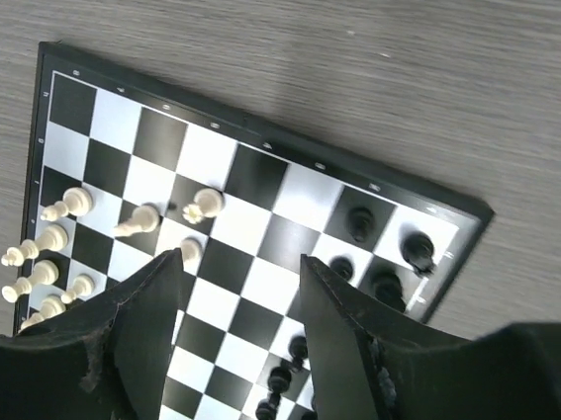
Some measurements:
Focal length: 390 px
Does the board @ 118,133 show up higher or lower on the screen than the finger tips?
higher
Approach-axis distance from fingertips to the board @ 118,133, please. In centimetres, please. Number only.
11.2
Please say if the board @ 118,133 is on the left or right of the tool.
left
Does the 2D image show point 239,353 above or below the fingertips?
below
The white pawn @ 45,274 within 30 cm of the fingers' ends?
yes
